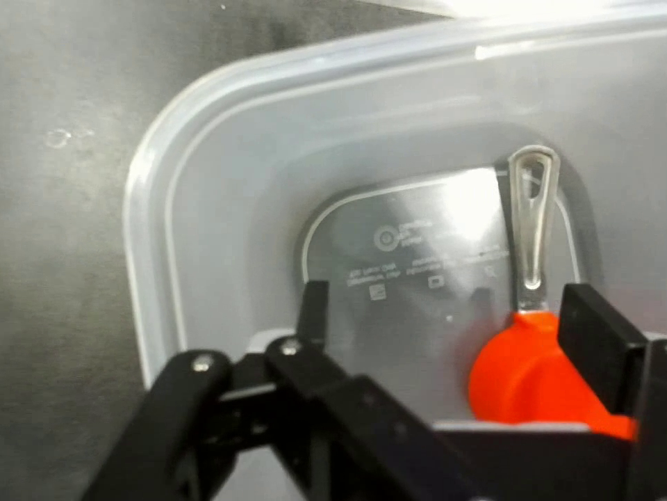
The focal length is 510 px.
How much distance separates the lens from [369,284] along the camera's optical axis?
0.676 feet

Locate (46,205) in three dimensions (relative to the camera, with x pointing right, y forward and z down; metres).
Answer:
(-0.114, 0.209, -0.018)

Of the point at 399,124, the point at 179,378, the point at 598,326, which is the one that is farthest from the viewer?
the point at 399,124

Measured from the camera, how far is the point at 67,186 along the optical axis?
208 millimetres

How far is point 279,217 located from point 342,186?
0.093ft

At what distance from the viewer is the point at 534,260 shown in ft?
0.660

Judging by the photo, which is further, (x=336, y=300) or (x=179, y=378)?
(x=336, y=300)

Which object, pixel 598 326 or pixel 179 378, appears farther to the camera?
pixel 598 326

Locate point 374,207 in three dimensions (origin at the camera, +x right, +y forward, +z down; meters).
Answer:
(0.017, 0.205, -0.017)

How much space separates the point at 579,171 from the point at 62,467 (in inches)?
9.61

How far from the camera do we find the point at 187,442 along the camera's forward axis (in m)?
0.088

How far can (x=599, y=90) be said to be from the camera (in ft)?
0.652

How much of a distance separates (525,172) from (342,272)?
8.4 centimetres

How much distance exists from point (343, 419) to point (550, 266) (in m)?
0.149

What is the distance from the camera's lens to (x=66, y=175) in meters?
0.208

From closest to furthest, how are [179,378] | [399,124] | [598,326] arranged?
[179,378]
[598,326]
[399,124]

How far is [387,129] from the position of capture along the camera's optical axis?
200 millimetres

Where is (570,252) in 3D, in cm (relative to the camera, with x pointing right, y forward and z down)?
(9.8, 20.5, 0.1)

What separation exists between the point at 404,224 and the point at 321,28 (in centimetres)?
8.4

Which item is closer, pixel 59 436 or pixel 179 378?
pixel 179 378

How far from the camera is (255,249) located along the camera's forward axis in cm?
20.5

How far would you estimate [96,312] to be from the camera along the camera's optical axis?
0.211 m

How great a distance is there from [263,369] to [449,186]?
0.396ft
